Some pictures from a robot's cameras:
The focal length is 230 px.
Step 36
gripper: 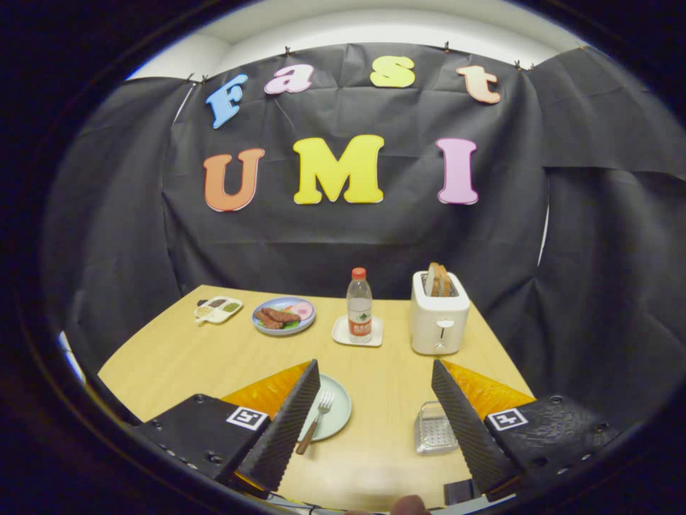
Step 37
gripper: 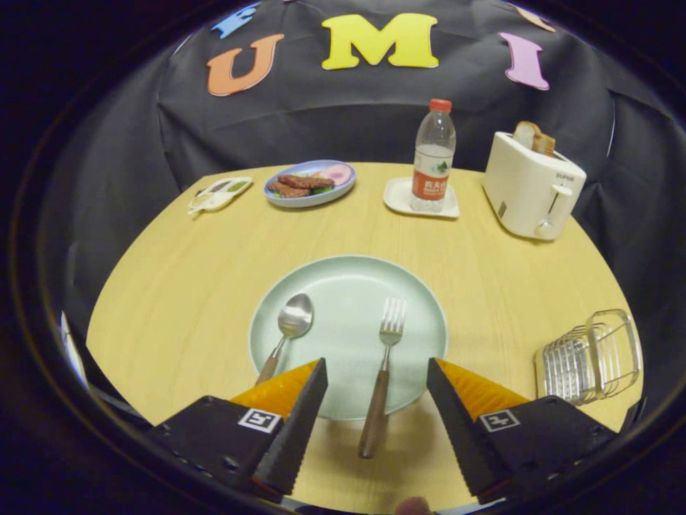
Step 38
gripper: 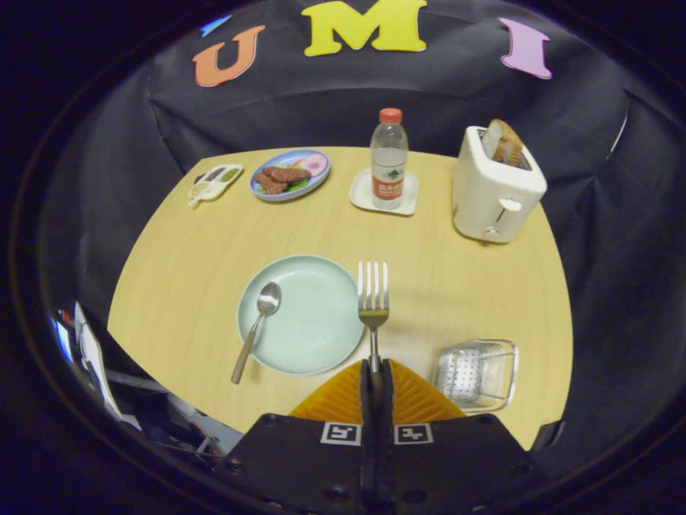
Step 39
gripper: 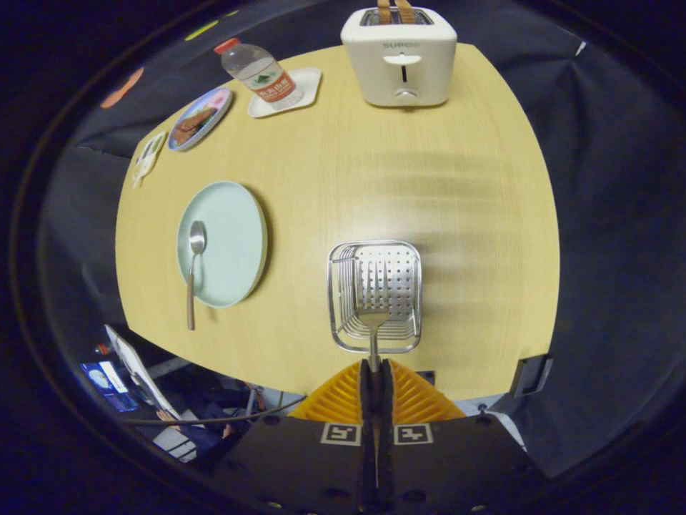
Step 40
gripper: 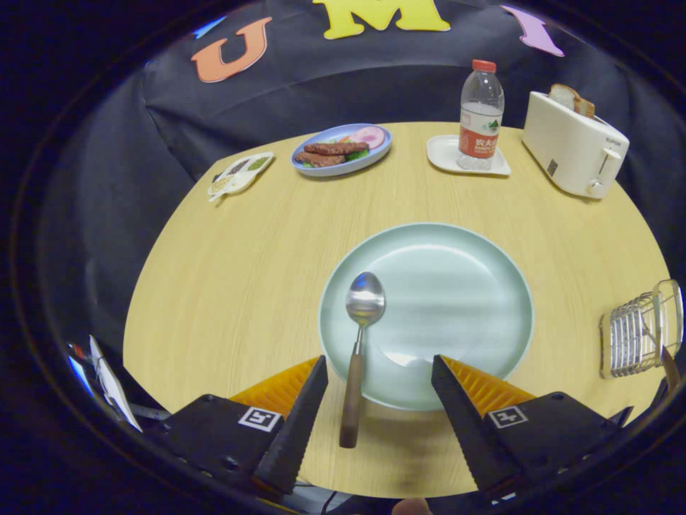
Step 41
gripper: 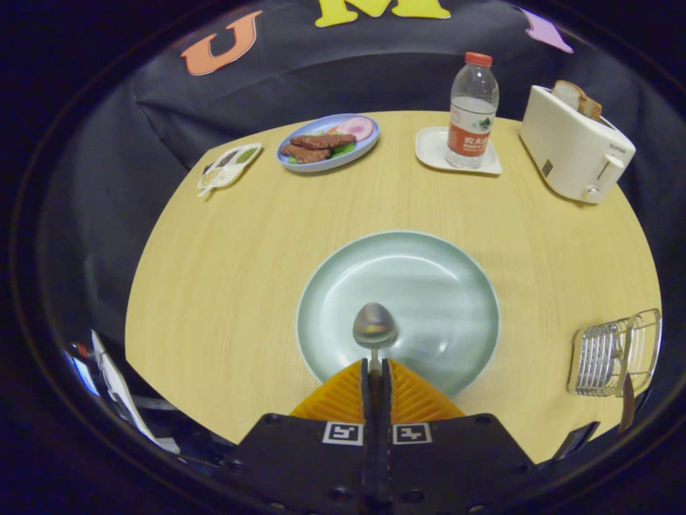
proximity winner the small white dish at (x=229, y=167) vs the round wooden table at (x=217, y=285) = the round wooden table
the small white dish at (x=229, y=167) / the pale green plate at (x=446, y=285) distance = 53.0 centimeters
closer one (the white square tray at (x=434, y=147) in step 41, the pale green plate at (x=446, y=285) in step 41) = the pale green plate
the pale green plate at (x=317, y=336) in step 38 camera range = 32.5 centimeters
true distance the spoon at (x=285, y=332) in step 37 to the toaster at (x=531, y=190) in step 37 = 39.8 centimeters
